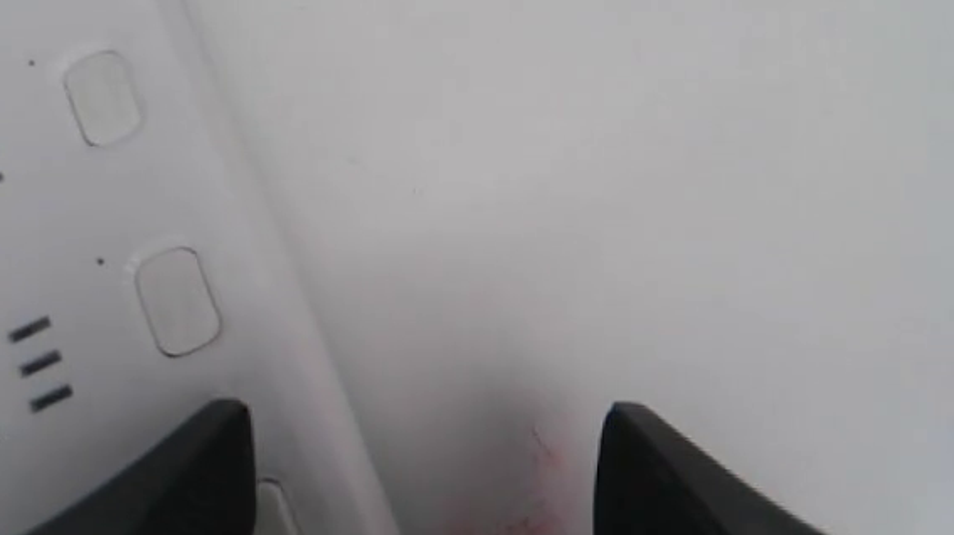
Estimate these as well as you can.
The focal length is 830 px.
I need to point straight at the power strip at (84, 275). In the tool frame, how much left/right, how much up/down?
Left 5.7 centimeters, up 2.4 centimeters.

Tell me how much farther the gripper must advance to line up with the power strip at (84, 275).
3.3 centimeters.

